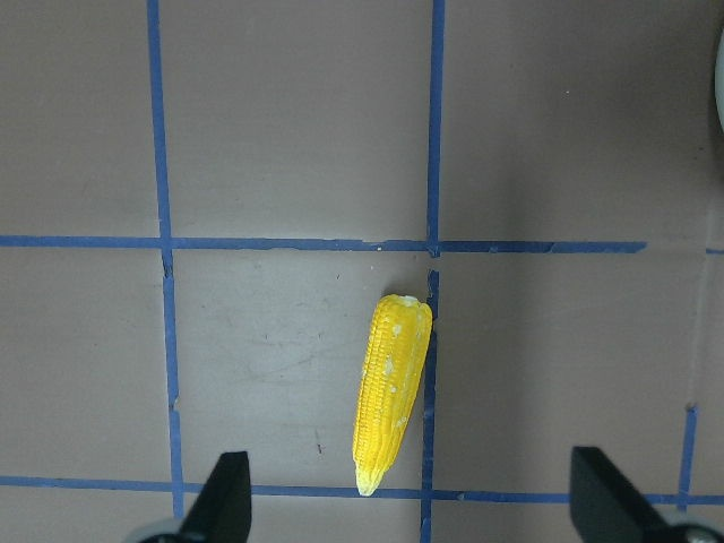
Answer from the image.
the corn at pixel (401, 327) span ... 183mm
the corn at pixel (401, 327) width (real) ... 47mm
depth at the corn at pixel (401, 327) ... 433mm
